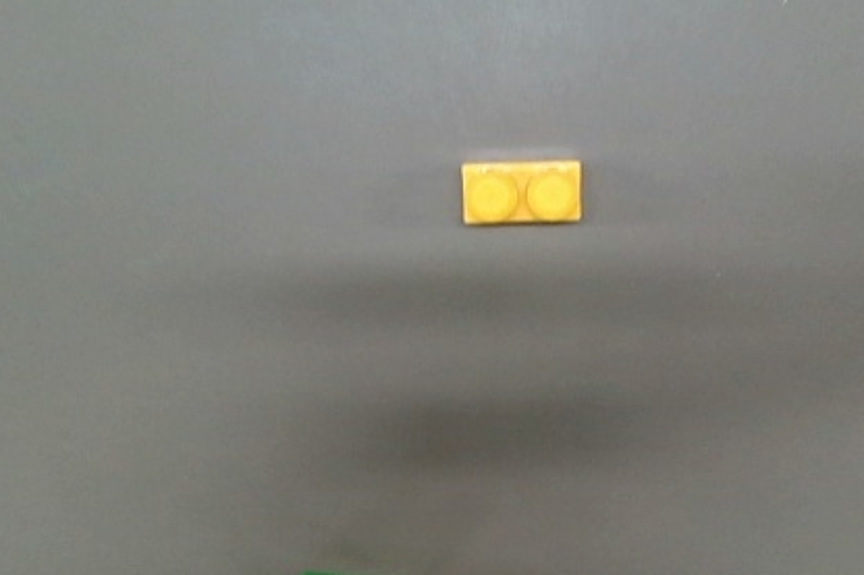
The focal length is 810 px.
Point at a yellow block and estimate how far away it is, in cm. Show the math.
Position in the image: (522, 194)
Endpoints: (462, 194), (580, 190)
Size in the image = sqrt((580 - 462)^2 + (194 - 190)^2) = 118 px
Actual size ≈ 6.2 cm
Distance from the camera = focal length * actual size / size in the image = 810 * 6.2 / 118 = 42.6 cm
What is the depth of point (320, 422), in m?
0.489
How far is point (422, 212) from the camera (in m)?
0.463
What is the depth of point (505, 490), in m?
0.503
